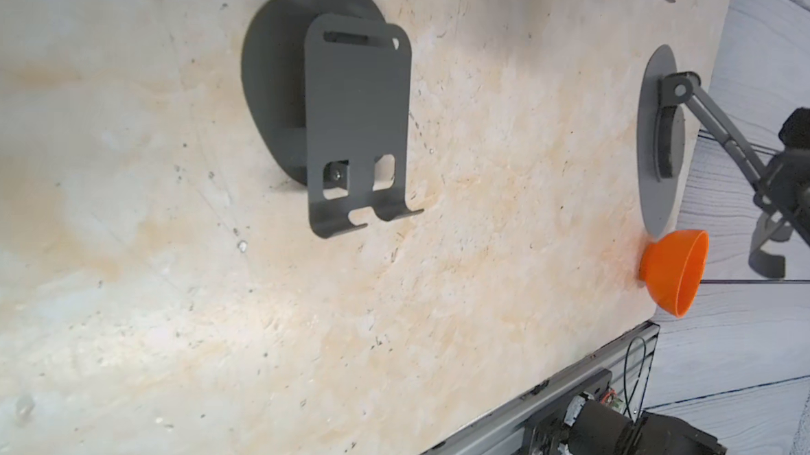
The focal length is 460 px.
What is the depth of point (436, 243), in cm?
29.3
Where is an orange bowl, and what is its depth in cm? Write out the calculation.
Pixel: (675, 257)
Edge pixels: (661, 307), (681, 231)
Span in the image = √((681 - 661)² + (307 - 231)²) = 79 px
True span ≈ 9.5 cm
Distance from the camera = focal length × true span / span in the image = 460 × 9.5 / 79 = 55.3 cm
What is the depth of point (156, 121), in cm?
16.3
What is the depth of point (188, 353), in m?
0.19
